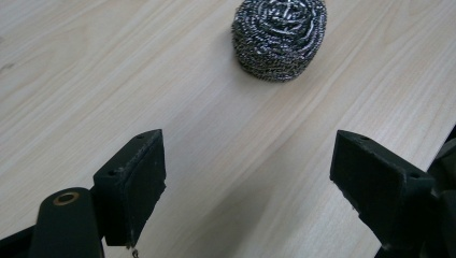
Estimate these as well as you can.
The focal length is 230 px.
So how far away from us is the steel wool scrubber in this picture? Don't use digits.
one hundred thirty-five millimetres

